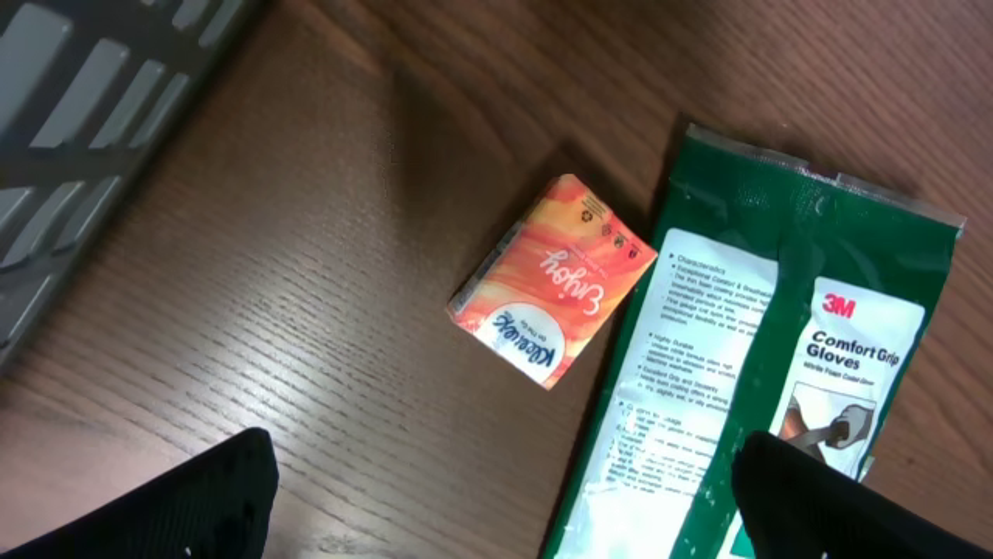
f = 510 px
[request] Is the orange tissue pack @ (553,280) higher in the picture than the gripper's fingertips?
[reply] Yep.
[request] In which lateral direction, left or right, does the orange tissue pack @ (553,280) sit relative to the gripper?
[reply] Right, judging by the image.
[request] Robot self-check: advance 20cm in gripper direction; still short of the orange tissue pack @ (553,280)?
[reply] nope
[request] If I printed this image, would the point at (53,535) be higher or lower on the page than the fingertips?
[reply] The point at (53,535) is lower in the image.
